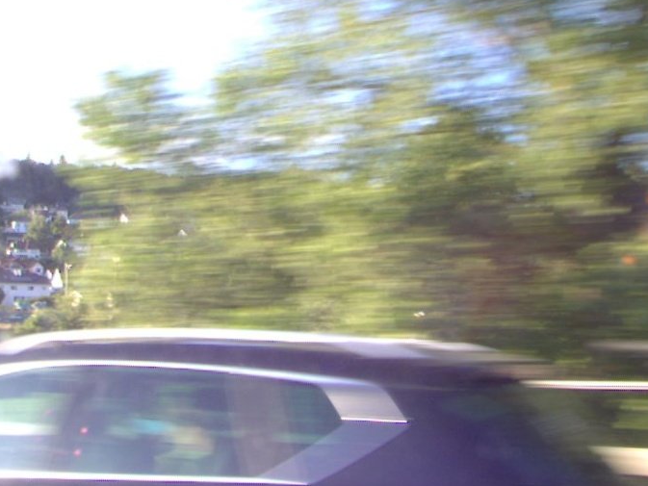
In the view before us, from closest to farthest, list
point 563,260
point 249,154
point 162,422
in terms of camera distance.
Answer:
point 162,422 → point 249,154 → point 563,260

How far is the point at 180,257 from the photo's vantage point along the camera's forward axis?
58.4 feet

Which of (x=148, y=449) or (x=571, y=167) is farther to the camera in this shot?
(x=571, y=167)

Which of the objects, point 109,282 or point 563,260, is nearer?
point 109,282

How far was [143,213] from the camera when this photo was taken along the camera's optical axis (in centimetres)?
1995

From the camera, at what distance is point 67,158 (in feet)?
60.9

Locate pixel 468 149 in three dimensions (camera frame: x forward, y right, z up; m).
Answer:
(22.97, 3.32, 2.07)

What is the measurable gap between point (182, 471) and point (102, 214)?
52.7 ft

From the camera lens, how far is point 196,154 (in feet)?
60.7

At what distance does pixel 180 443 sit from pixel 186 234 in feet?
53.7

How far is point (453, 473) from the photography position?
2516 millimetres

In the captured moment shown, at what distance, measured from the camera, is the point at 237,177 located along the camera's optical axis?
65.9ft

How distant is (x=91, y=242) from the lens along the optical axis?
18482 millimetres

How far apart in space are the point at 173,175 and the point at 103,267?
260cm

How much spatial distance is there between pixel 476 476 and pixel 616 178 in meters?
19.8

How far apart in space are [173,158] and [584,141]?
8016mm

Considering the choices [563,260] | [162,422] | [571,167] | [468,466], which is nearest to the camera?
[468,466]

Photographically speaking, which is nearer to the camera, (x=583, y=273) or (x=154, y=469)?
(x=154, y=469)

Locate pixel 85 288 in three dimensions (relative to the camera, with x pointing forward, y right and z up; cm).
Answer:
(1846, -475, -84)

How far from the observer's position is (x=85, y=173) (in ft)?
60.0

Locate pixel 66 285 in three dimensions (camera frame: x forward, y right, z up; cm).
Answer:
(1897, -526, -80)

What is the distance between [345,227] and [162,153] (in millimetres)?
4072

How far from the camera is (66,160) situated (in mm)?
18631
